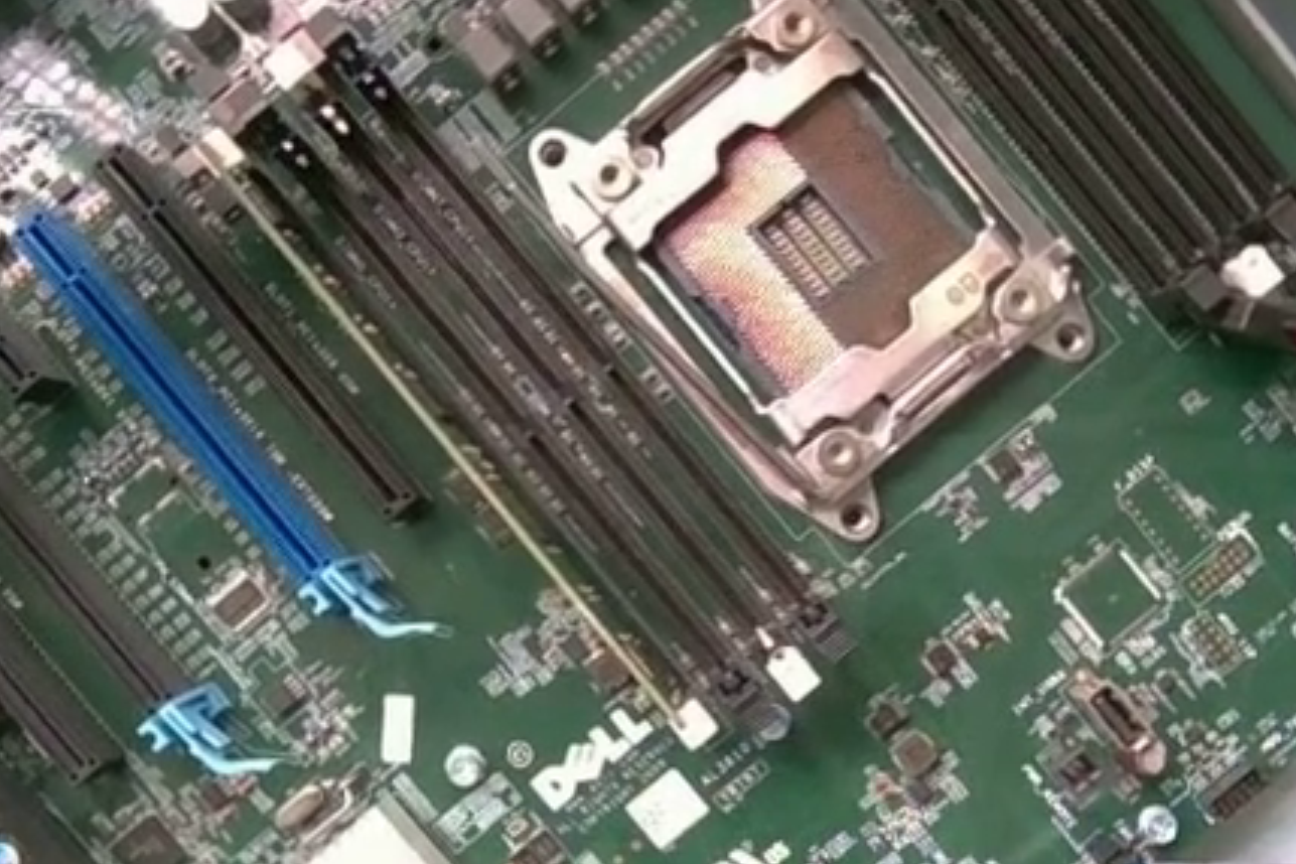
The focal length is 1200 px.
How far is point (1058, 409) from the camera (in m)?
0.241
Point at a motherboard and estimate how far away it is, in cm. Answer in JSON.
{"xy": [521, 397], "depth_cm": 23.6}
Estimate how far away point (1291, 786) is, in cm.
25.2
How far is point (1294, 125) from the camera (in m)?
0.238
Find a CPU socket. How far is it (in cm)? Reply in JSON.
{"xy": [814, 246], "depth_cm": 23.7}
